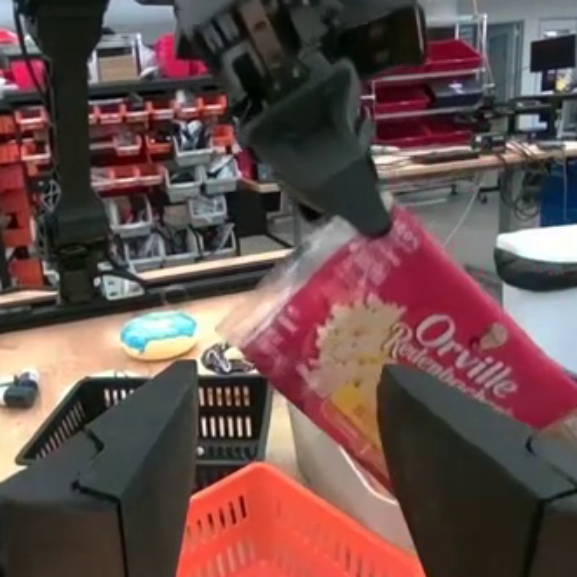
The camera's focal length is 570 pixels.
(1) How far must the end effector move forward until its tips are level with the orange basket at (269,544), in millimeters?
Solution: In the gripper's forward direction, the gap from the tips to the orange basket at (269,544) measures 135 mm.
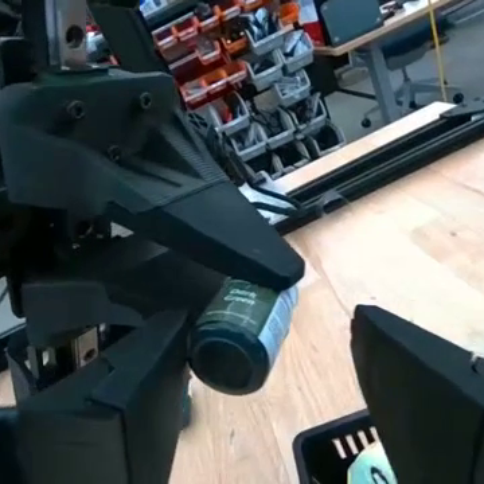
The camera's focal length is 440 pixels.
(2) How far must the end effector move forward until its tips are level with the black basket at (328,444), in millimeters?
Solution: In the gripper's forward direction, the gap from the tips to the black basket at (328,444) measures 77 mm.
